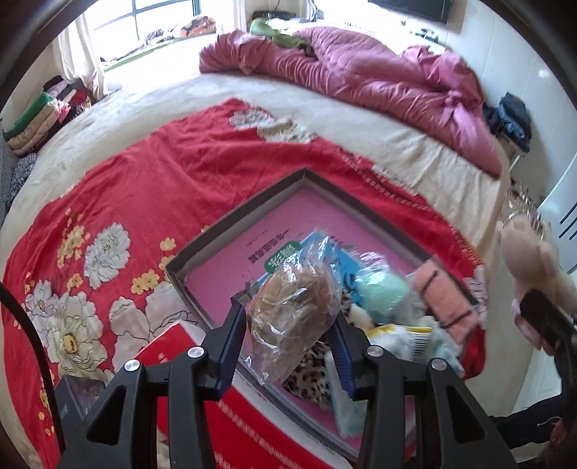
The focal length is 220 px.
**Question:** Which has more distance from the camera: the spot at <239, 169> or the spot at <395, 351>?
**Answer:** The spot at <239, 169>.

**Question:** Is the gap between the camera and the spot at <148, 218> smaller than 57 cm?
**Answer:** Yes.

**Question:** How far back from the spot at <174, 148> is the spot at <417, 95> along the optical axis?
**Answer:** 6.3 cm.

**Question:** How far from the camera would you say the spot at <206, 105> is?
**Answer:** 50.0 cm.

